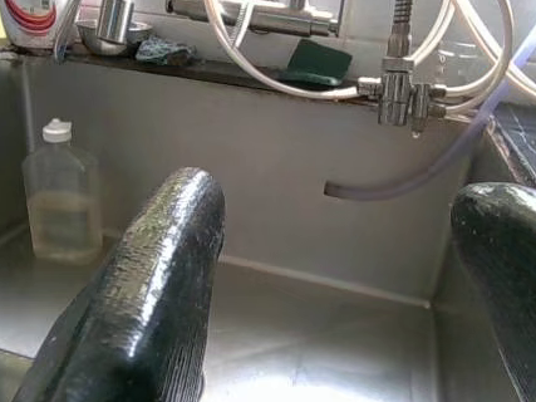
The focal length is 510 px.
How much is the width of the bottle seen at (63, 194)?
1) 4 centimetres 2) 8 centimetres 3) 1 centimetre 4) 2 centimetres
2)
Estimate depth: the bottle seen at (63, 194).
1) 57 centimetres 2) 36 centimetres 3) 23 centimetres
1)
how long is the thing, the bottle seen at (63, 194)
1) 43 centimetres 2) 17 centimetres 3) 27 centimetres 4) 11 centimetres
2)
